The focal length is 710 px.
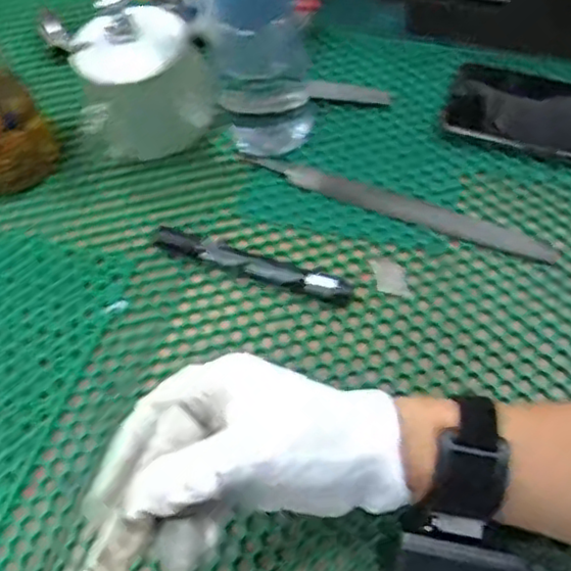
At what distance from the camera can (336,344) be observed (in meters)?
0.463

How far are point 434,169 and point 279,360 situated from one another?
7.40 inches

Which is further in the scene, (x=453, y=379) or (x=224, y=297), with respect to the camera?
(x=224, y=297)

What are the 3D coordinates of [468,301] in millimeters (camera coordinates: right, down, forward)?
(123, 11, 470)

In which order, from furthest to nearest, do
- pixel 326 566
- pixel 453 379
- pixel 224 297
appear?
pixel 224 297, pixel 453 379, pixel 326 566

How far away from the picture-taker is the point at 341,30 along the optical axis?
602mm

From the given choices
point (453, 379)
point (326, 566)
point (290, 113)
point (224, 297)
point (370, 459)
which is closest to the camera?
point (370, 459)

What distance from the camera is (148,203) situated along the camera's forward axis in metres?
0.536

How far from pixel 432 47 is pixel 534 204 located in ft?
0.560

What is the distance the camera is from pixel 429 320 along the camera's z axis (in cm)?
46.8

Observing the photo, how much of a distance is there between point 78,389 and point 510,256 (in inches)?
11.79

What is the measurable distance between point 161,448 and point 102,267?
0.226 meters

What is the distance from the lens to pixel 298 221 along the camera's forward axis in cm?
51.2

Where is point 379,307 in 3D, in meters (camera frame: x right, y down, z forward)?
(0.063, 0.015, 0.475)

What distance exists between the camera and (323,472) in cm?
31.4

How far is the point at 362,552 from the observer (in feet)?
1.294

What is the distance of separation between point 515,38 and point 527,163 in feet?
0.438

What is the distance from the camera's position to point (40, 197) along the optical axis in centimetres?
54.3

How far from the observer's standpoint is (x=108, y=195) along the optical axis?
21.27 inches

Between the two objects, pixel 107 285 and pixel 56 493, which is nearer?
pixel 56 493

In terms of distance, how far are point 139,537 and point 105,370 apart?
0.181 meters

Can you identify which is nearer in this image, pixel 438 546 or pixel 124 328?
pixel 438 546

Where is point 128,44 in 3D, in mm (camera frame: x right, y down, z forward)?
(-108, -166, 489)
